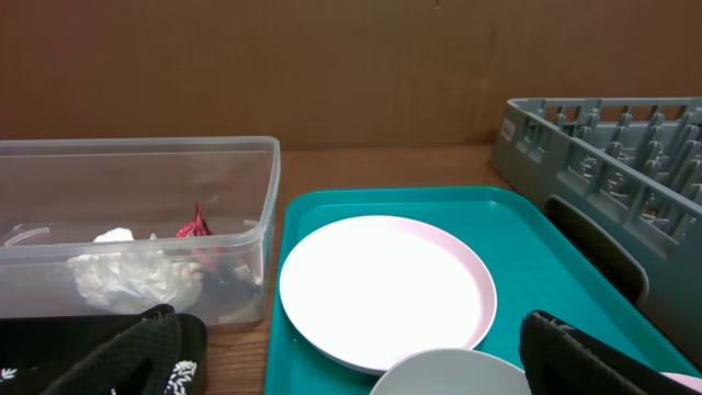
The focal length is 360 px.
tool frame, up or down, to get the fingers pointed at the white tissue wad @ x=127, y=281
Down
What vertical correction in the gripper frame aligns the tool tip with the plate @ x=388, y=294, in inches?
Down 5.6 inches
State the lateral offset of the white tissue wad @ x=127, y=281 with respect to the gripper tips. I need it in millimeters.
Left 154 millimeters
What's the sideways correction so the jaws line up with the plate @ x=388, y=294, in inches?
Right 1.3 inches
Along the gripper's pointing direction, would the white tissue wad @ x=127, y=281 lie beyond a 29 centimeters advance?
No
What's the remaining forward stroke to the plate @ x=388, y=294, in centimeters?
Approximately 17.6 centimeters
